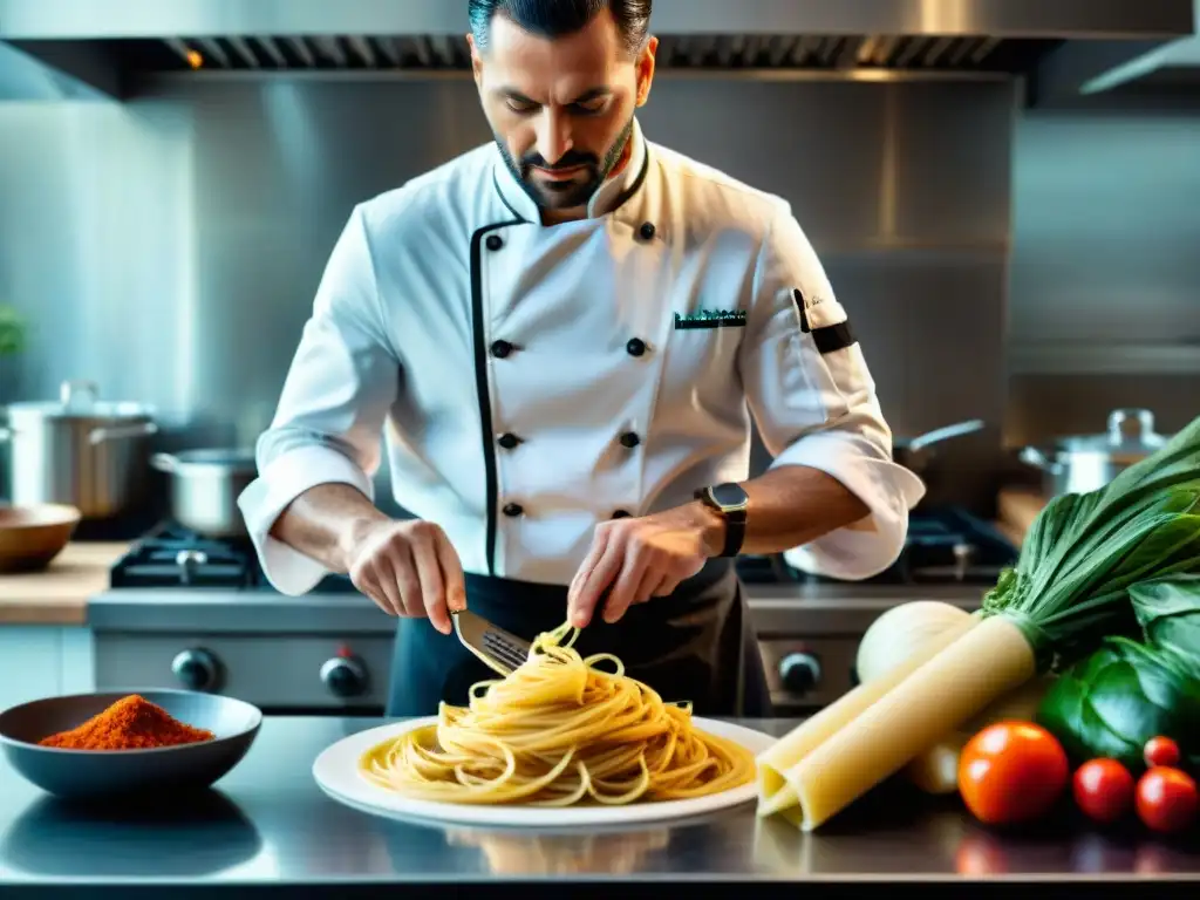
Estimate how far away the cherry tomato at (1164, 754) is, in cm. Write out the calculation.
Edge pixels: (1143, 751), (1180, 751)
Physical size ≈ 3.5 cm
Apparent size = 1180 - 1143 = 37 px
Focal length ≈ 1540 px
Distance from the camera = focal length * physical size / apparent size = 1540 * 3.5 / 37 = 145.7 cm
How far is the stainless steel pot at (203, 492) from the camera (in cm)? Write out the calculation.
Edge pixels: (151, 465), (255, 465)
Physical size ≈ 22.3 cm
Apparent size = 255 - 151 = 104 px
Distance from the camera = focal length * physical size / apparent size = 1540 * 22.3 / 104 = 330.2 cm
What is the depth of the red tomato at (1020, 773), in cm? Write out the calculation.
Edge pixels: (957, 773), (1069, 773)
Physical size ≈ 10.7 cm
Apparent size = 1069 - 957 = 112 px
Distance from the camera = focal length * physical size / apparent size = 1540 * 10.7 / 112 = 147.1 cm
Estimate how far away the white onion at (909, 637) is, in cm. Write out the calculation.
Edge pixels: (859, 682), (970, 613)
Physical size ≈ 14.6 cm
Apparent size = sqrt((970 - 859)^2 + (682 - 613)^2) = 131 px
Distance from the camera = focal length * physical size / apparent size = 1540 * 14.6 / 131 = 171.6 cm
